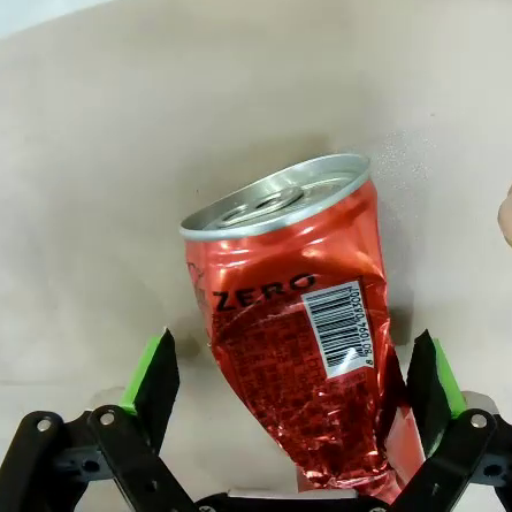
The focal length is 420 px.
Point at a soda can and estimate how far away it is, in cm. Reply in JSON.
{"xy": [285, 306], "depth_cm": 9.4}
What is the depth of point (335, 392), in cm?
10.1
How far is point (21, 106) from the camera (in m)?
0.119
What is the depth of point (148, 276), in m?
0.140
